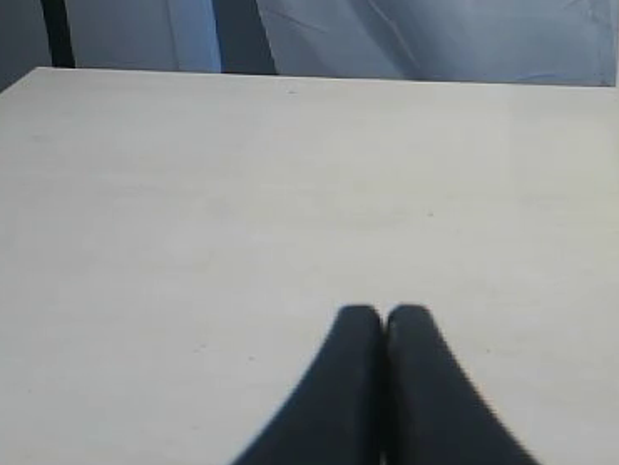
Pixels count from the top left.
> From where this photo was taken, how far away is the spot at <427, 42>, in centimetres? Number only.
88.7
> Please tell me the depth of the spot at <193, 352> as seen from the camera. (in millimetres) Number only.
425
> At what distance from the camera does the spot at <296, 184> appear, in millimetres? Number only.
554
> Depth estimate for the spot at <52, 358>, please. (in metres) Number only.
0.430
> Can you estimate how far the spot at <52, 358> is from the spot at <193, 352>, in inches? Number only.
2.7
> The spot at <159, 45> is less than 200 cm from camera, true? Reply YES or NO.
YES
